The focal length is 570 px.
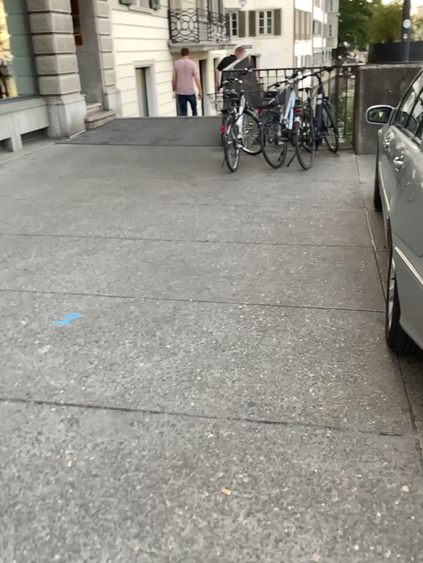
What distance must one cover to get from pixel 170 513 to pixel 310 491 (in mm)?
478

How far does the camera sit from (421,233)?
82.6 inches

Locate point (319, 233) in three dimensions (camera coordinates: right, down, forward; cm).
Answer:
(86, -39, 455)

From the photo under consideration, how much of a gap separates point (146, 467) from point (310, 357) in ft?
3.44

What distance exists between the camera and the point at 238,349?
9.47ft

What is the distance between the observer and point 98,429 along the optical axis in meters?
2.31

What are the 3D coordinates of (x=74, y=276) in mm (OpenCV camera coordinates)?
(-920, -34, 3837)

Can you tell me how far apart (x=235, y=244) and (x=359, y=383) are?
2.01m

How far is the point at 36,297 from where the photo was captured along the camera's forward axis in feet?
11.6

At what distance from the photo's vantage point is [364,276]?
147 inches

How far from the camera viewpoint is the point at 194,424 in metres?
2.32

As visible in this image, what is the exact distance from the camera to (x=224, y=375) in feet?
8.70

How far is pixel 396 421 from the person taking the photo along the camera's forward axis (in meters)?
2.30

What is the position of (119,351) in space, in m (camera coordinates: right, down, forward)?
(-0.46, 0.35, 2.90)

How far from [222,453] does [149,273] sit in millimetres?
1904

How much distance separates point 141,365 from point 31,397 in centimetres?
52

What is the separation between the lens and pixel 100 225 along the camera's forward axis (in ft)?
15.9

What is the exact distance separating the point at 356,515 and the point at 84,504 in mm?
897
